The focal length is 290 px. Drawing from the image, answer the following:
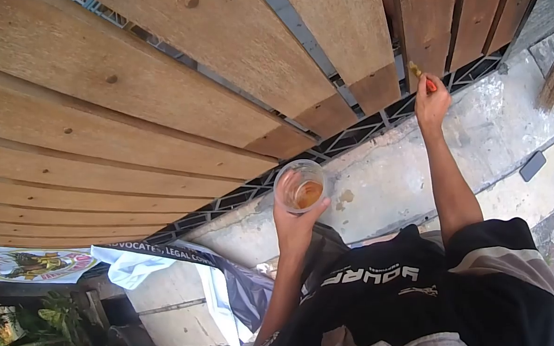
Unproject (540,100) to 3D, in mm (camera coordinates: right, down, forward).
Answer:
(1271, -323, 930)

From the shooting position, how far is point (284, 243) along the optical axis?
1.549ft

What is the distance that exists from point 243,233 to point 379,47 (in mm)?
1258

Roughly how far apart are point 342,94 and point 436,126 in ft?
0.974

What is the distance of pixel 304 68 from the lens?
532mm

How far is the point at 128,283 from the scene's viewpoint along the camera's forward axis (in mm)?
1553

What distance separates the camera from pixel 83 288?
2428 mm

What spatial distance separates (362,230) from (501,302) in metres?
1.214

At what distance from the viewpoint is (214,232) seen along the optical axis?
1688mm

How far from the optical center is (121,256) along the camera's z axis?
136.0cm

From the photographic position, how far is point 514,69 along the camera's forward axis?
0.979 meters

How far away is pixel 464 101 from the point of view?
1114 millimetres

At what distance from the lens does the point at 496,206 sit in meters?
1.070

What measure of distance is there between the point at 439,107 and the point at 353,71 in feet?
0.695

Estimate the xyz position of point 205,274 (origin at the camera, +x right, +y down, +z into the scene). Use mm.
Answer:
(-457, 626, 1664)

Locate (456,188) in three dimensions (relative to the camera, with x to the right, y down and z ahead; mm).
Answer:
(300, 33, 419)
